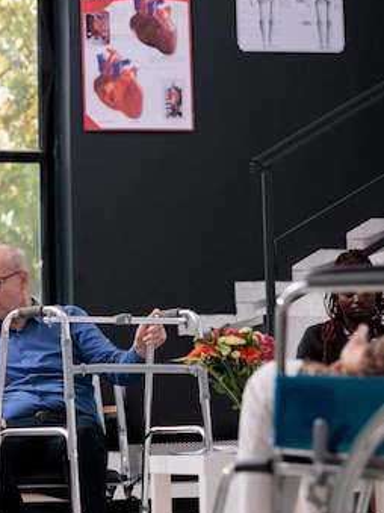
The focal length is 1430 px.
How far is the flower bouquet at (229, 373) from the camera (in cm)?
413.7
